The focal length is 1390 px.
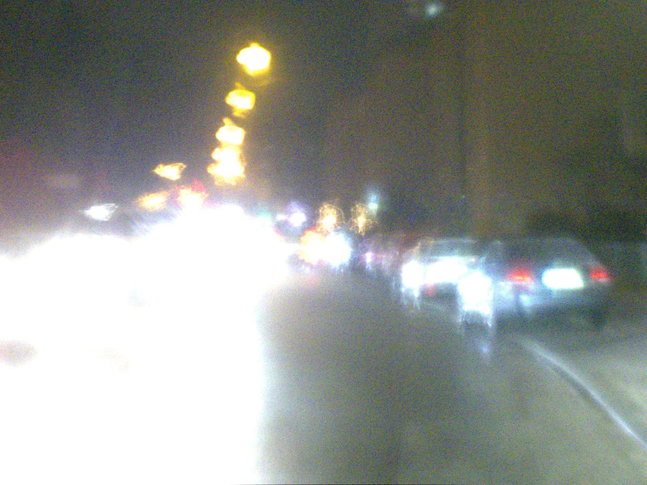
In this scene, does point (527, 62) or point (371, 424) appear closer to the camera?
point (371, 424)

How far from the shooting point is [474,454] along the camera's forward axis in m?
9.58

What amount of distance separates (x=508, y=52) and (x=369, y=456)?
198 ft

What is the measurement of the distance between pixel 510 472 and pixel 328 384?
208 inches

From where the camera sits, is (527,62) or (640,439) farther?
(527,62)

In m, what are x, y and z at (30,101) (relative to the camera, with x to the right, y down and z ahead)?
(-10.57, -5.04, 50.08)

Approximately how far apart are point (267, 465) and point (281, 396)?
3451 mm

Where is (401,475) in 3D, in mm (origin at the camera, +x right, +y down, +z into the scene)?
(489, 1452, 8677)

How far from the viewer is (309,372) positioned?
1496 cm

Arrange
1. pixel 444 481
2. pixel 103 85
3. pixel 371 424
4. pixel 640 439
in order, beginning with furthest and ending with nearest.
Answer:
pixel 103 85
pixel 371 424
pixel 640 439
pixel 444 481

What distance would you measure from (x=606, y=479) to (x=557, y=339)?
502 inches

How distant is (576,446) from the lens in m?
9.99

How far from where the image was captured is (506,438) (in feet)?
33.7

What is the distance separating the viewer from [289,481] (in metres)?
8.37

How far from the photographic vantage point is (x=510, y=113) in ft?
223

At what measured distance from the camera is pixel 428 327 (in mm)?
32322

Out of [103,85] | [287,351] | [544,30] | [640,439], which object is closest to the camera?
[640,439]

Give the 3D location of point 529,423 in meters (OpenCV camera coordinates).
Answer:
(1.66, 1.45, 11.15)

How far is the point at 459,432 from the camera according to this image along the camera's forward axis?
1055cm

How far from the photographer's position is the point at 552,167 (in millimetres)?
67941

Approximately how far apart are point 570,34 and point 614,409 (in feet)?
190

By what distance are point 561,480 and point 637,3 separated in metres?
62.4

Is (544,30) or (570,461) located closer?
(570,461)
